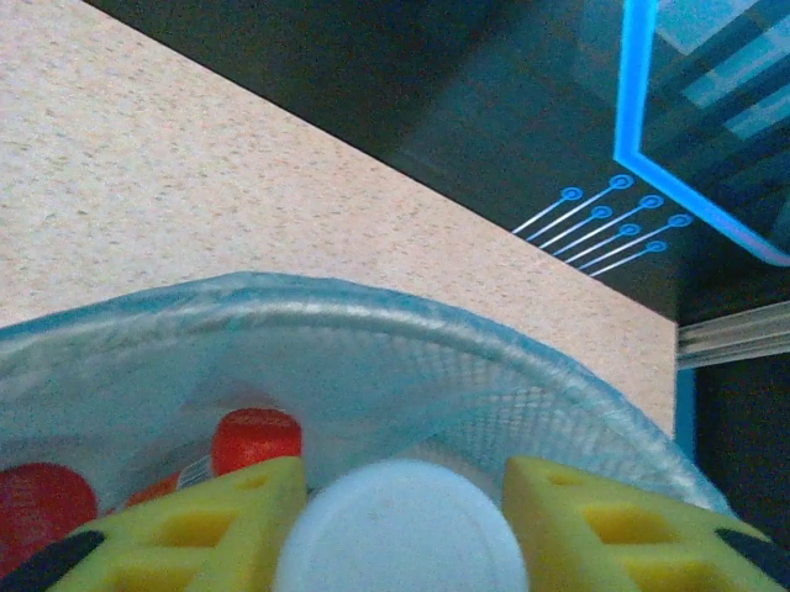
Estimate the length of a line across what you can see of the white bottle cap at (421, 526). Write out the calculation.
Real size ≈ 3.1 cm
Edges: (294, 526), (509, 526)
Size in the image = 509 - 294 = 215 px
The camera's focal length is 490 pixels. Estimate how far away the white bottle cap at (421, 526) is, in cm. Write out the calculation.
Depth = focal length × real size / size in the image = 490 × 3.1 / 215 = 7.1 cm
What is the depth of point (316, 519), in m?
0.067
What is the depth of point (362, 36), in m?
0.352
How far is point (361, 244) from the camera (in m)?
0.430
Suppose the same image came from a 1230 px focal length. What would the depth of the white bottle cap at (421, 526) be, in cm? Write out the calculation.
Depth = focal length × real size / size in the image = 1230 × 3.1 / 215 = 17.7 cm
